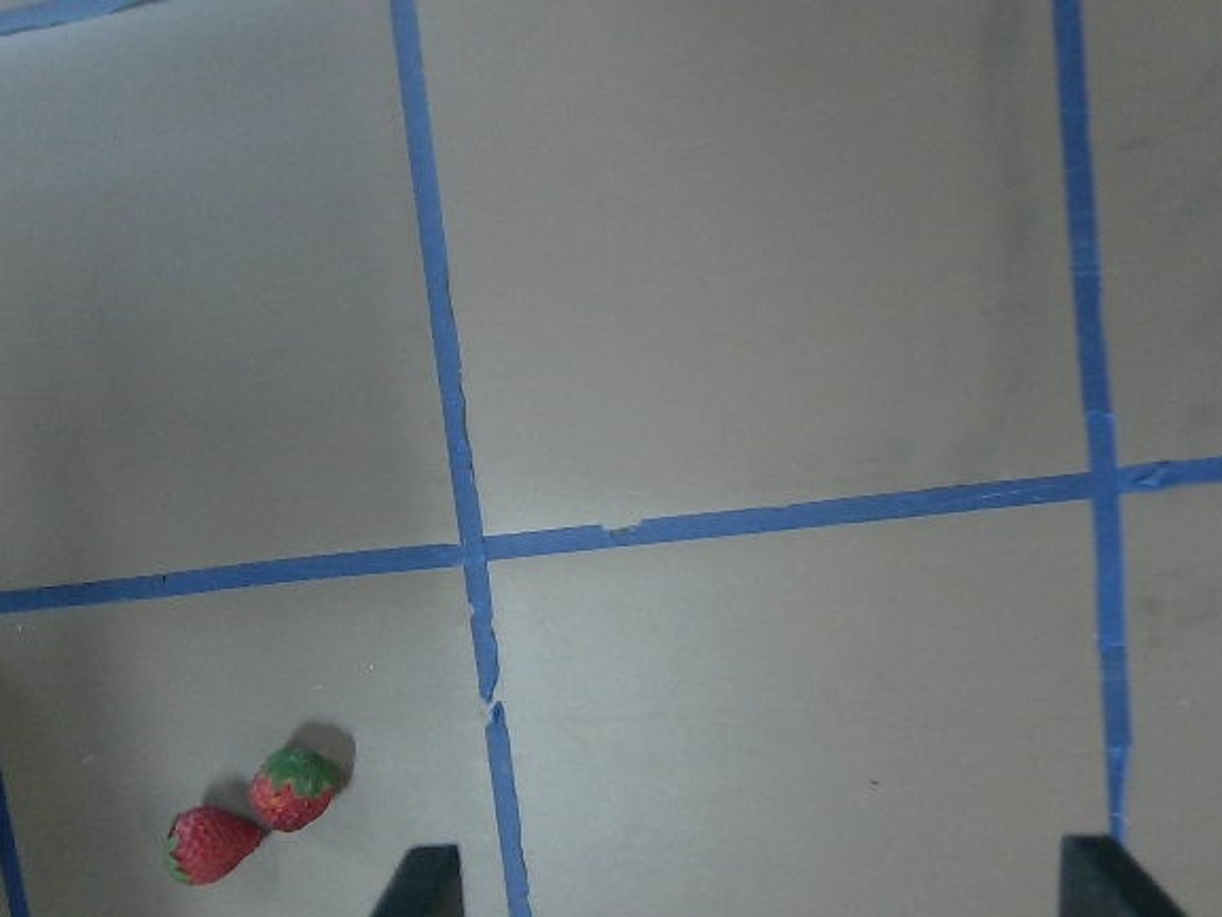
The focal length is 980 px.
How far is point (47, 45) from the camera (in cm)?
39.3
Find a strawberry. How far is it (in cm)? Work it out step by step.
Location: (208, 841)
Opposite edges: (171, 833), (240, 860)
Apparent span = √((240 - 171)² + (860 - 833)²) = 74 px
Actual span ≈ 2.9 cm
Distance from the camera = focal length × actual span / apparent span = 980 × 2.9 / 74 = 38.4 cm
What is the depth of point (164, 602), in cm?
41.6
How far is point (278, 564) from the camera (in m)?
0.407
